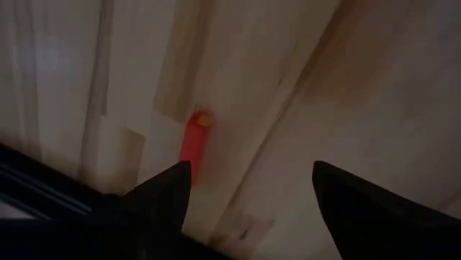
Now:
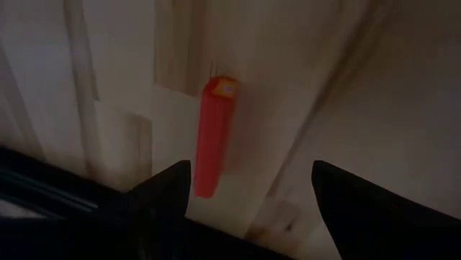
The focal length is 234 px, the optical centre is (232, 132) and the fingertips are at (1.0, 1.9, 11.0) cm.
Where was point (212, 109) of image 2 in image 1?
[193, 135]
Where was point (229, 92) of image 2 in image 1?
[207, 123]
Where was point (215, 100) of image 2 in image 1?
[196, 128]
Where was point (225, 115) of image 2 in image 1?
[202, 139]
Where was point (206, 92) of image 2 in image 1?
[190, 122]
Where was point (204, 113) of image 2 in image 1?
[188, 137]
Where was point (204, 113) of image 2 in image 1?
[188, 136]
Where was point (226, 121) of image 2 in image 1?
[202, 144]
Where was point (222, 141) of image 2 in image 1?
[198, 159]
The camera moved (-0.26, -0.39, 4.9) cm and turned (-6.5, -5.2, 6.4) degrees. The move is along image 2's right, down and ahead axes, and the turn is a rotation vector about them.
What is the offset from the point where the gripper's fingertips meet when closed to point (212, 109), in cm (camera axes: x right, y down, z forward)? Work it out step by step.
In image 1: (193, 135)
Lens distortion: small
With the camera's turn undone = (193, 135) rotated by (6.5, 5.2, -6.4) degrees = (214, 112)
Parallax in y = 112 - 109 = 3 px, too small to triangulate
Depth ≈ 11.0 cm
Right of the camera = (x - centre x) * depth / focal length = (212 - 232) * 11.0 / 234 = -0.9 cm
Down from the camera = (y - centre y) * depth / focal length = (109 - 132) * 11.0 / 234 = -1.1 cm
From the fingertips = (right, down, depth) - fingertips = (-0.9, -1.1, 11.0) - (1.0, 1.9, 11.0) = (-1.9, -3.0, 0.0) cm
If I closed now, would that point be between the fingertips? no
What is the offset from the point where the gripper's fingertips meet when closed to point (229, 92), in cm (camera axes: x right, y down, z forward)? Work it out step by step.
In image 1: (207, 123)
Lens distortion: small
With the camera's turn undone = (207, 123) rotated by (6.5, 5.2, -6.4) degrees = (226, 98)
Parallax in y = 98 - 92 = 6 px, too small to triangulate
Depth ≈ 11.2 cm
Right of the camera = (x - centre x) * depth / focal length = (229 - 232) * 11.2 / 234 = -0.1 cm
Down from the camera = (y - centre y) * depth / focal length = (92 - 132) * 11.2 / 234 = -1.9 cm
From the fingertips = (right, down, depth) - fingertips = (-0.1, -1.9, 11.2) - (1.0, 1.9, 11.0) = (-1.1, -3.8, 0.2) cm
If I closed now, would that point be between the fingertips? no
